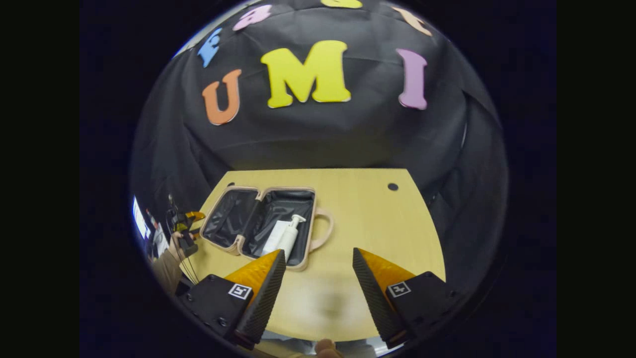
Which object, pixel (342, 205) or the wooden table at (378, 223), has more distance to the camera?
pixel (342, 205)
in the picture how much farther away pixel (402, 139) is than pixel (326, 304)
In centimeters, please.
31.7 cm
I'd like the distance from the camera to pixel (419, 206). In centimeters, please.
58.2 cm
